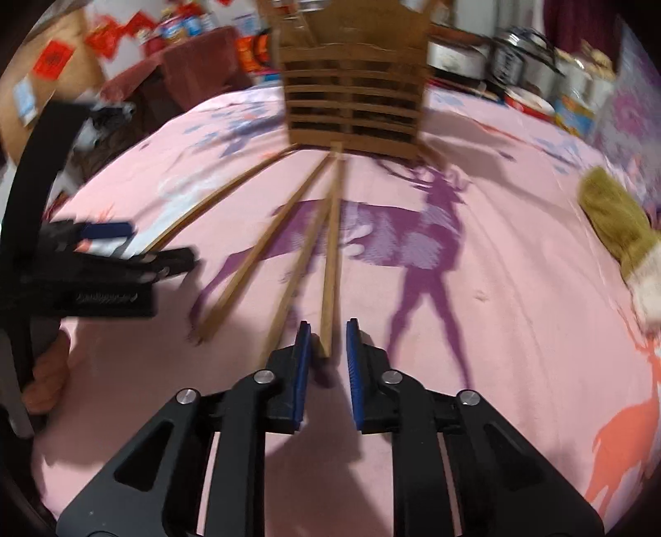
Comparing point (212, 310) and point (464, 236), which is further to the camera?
point (464, 236)

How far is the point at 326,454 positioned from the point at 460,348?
3.27 inches

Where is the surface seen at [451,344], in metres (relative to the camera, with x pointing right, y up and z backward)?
(0.062, -0.041, -0.116)

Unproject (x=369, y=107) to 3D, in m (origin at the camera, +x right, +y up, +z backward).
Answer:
(0.036, 0.143, -0.199)

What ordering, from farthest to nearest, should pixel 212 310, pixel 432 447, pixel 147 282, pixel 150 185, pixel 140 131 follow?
pixel 140 131 > pixel 150 185 > pixel 212 310 > pixel 147 282 > pixel 432 447

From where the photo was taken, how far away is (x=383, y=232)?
6.57 inches

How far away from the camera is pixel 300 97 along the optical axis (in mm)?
213

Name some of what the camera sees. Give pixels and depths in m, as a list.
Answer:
- slatted wooden utensil holder (353, 103): 0.201 m

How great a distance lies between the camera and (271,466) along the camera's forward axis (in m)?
0.084

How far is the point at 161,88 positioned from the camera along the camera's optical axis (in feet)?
3.946

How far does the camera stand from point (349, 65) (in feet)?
0.570

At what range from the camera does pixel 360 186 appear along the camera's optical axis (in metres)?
0.204

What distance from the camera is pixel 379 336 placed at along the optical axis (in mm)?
123

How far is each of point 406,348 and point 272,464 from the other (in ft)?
0.282

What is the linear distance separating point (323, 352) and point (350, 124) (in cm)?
20.5

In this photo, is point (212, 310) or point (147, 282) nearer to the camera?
point (147, 282)

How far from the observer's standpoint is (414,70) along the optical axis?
15.9 centimetres

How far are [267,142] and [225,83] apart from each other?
1.910m
